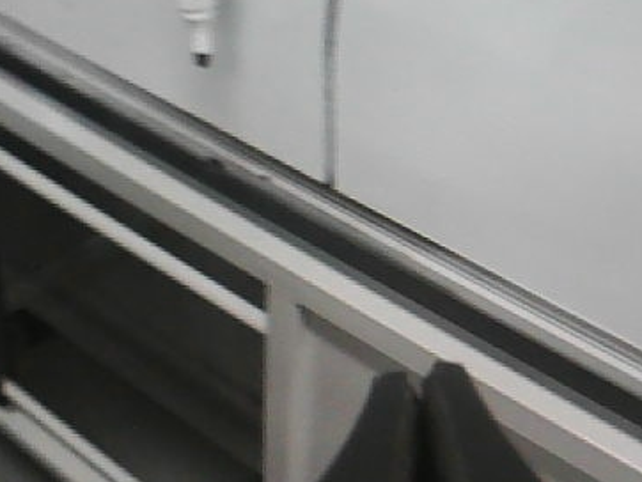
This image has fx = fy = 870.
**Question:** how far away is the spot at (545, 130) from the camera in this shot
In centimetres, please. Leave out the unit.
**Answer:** 28.0

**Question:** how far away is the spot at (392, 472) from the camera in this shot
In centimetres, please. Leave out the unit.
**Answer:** 8.7

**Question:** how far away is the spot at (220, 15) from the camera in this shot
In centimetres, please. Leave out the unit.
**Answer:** 36.0

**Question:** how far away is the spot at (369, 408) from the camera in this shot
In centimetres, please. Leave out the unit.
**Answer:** 10.0

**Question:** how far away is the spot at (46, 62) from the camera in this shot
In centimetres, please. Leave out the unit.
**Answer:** 45.8

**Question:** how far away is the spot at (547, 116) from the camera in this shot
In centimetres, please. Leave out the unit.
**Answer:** 27.7

